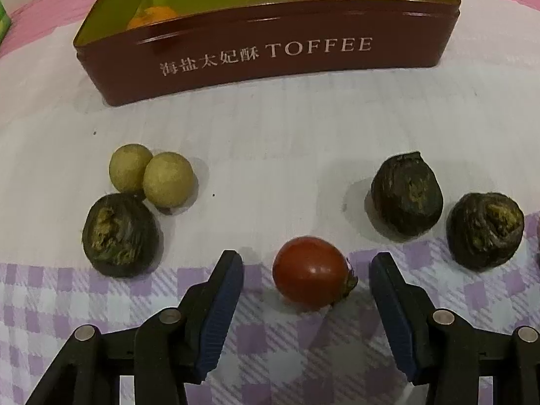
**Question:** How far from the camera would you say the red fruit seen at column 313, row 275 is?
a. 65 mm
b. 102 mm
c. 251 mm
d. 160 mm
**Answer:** b

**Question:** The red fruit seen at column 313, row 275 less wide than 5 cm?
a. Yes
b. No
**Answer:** a

